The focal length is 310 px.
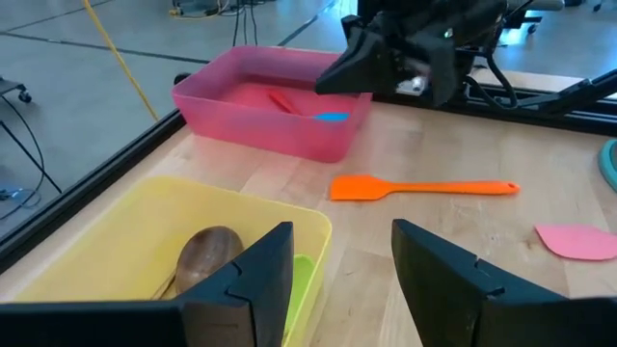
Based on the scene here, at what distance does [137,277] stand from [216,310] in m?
0.292

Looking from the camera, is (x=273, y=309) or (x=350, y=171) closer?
(x=273, y=309)

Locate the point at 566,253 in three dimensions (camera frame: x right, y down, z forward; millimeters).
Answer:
(234, 70, 283)

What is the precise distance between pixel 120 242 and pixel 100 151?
6.807 ft

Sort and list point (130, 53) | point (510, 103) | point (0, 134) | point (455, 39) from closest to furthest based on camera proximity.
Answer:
point (455, 39), point (510, 103), point (0, 134), point (130, 53)

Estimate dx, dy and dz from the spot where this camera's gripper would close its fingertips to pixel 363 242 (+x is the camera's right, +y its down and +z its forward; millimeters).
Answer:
(42, 45, 197)

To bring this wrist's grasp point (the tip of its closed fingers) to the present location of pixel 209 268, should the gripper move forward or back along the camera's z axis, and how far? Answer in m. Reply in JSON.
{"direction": "forward", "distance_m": 0.150}

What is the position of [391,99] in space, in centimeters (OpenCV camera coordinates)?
(12.8, -12.2, 49.3)

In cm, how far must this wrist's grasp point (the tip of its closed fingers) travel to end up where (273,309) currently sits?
4.1

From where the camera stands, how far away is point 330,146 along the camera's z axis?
1.227 feet

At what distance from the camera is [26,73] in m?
2.984

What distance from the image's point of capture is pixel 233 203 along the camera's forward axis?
28.0cm

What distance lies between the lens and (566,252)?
0.284m

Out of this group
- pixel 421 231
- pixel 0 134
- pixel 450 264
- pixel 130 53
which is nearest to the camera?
pixel 450 264

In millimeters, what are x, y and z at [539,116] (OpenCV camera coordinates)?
(317, -84, 429)

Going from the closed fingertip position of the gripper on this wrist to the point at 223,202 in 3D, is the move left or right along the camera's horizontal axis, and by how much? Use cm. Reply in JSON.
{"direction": "left", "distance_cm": 9.0}

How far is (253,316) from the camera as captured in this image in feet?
0.197

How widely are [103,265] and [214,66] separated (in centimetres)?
32.3

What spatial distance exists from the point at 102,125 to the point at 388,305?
254.5 centimetres

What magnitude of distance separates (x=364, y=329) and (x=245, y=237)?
0.441ft

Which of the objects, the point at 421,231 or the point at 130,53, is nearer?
the point at 421,231

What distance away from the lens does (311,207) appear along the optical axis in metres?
0.344

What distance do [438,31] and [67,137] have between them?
2559 millimetres

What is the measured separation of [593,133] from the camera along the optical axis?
1.358 ft

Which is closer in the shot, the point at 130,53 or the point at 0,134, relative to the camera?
the point at 0,134

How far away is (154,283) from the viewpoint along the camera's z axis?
28.2 centimetres

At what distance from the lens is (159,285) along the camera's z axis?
0.281 m
